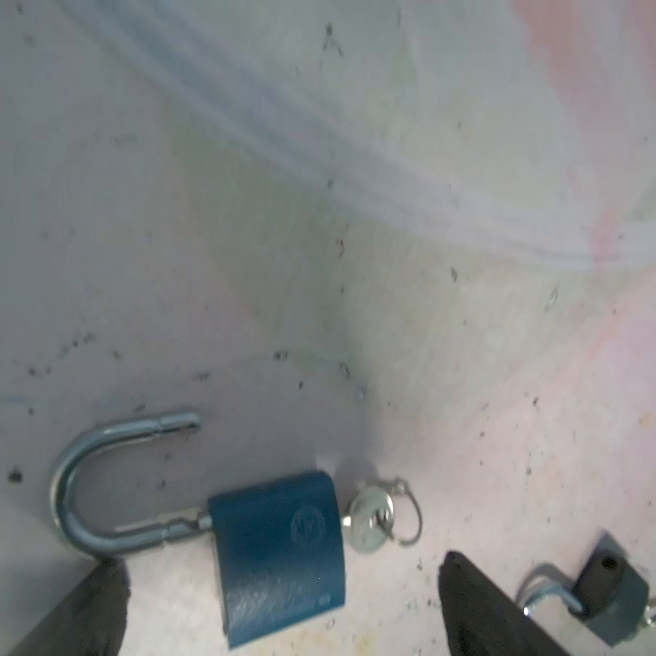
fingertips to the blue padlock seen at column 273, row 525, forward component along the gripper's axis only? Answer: 0.8cm
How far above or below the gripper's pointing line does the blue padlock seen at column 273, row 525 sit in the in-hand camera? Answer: up by 0.7cm
